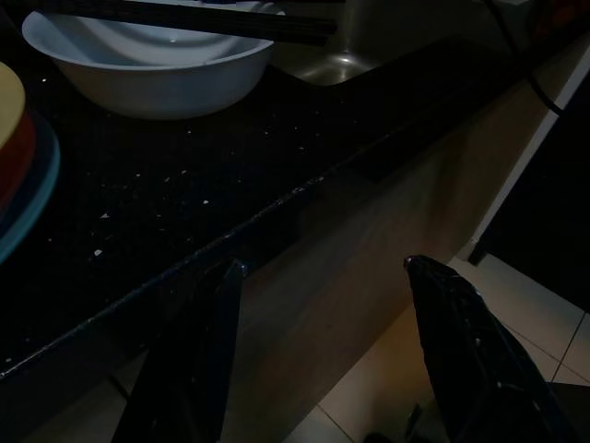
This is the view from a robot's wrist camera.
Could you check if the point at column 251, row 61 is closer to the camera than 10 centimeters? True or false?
false
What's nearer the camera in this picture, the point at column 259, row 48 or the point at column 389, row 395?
the point at column 259, row 48
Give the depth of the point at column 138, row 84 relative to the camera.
20.5 centimeters
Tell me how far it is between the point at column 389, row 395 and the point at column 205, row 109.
88.6 centimeters
